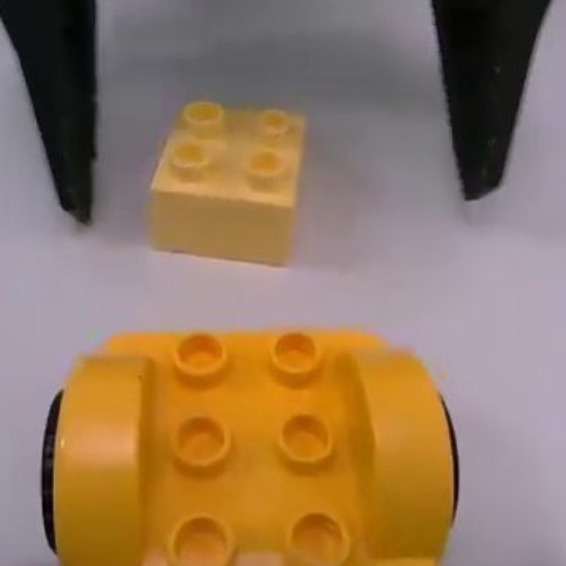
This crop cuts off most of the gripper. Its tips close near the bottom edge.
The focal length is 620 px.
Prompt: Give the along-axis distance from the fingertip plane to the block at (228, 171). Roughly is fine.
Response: 71 millimetres.

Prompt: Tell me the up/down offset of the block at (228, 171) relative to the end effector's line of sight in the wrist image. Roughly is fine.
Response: 45 millimetres up.

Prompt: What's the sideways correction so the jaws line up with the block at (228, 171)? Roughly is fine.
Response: 9 millimetres left.

